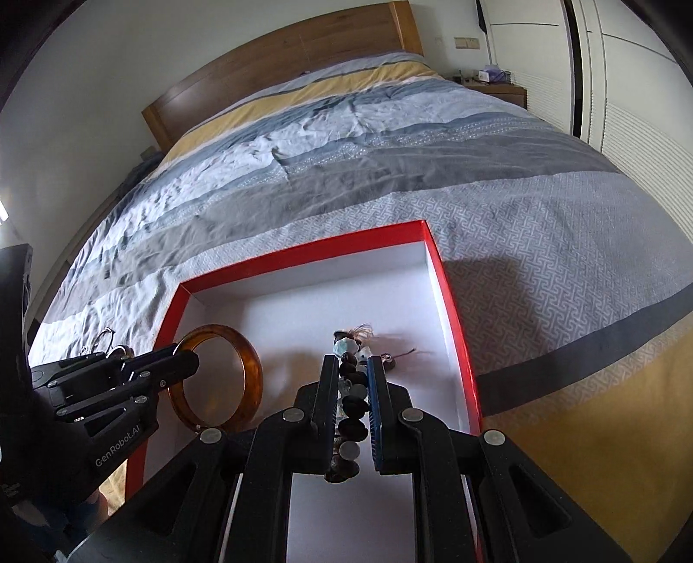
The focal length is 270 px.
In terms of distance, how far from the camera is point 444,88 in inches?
23.38

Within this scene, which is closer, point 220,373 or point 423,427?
point 423,427

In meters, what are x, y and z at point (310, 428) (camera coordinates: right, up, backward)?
(-0.013, -0.041, -0.074)

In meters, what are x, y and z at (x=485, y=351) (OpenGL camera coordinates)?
(0.075, -0.032, -0.135)

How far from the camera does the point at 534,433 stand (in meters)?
0.098

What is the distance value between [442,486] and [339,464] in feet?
0.163

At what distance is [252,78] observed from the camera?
111.2 cm

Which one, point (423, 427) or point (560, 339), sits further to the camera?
point (560, 339)

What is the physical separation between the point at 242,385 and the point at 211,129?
140.1cm

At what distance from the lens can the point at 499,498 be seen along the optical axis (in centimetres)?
4.1

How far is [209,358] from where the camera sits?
7.22 inches

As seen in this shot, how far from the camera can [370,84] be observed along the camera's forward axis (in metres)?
0.874

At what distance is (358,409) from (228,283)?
0.483 feet

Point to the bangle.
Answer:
[251, 373]

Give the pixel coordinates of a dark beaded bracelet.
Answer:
(349, 407)

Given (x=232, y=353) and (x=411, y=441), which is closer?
(x=411, y=441)

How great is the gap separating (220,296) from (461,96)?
70.4cm

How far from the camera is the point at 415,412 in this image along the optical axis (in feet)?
0.263

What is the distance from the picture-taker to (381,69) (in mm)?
888
